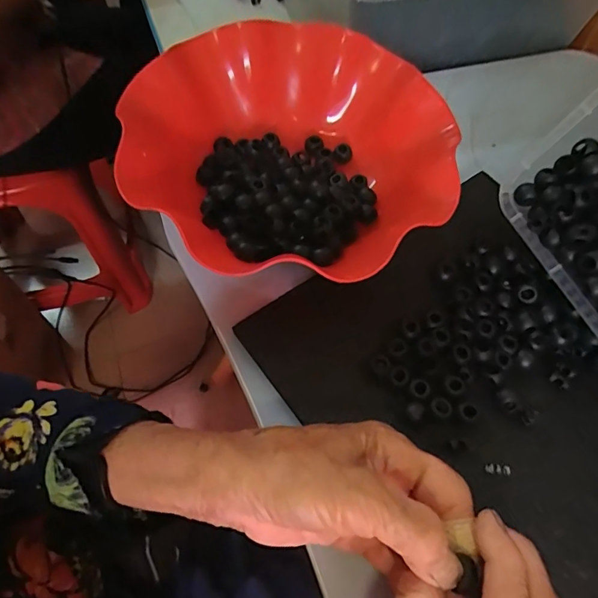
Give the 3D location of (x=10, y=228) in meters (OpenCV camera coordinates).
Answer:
(-0.649, -0.159, 1.028)

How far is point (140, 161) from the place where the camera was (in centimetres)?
28.8

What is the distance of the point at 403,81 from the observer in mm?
347

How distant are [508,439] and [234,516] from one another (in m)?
0.167

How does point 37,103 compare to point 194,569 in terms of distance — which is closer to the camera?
point 194,569

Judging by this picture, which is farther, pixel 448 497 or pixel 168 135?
pixel 168 135

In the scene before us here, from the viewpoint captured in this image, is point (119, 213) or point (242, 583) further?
point (119, 213)

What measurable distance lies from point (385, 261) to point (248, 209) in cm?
11.1

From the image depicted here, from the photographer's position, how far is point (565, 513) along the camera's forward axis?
10.23 inches

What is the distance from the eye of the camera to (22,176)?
65.0 centimetres

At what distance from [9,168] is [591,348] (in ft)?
2.335

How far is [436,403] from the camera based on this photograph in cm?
27.2

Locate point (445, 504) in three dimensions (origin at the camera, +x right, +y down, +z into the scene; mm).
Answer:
(70, 98, 217)

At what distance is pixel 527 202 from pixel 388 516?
0.226 metres

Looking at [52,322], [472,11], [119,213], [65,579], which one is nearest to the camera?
[65,579]

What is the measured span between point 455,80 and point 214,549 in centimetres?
47.7

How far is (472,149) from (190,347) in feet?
2.638

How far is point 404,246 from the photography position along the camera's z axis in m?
0.329

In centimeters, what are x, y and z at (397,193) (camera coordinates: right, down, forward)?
(7.3, -7.8, 33.8)

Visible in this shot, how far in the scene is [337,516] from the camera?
18.8 cm

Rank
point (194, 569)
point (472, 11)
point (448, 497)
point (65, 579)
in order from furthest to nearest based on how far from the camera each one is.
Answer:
point (472, 11)
point (194, 569)
point (65, 579)
point (448, 497)

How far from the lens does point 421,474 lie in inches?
8.69

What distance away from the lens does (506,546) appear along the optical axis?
0.634ft
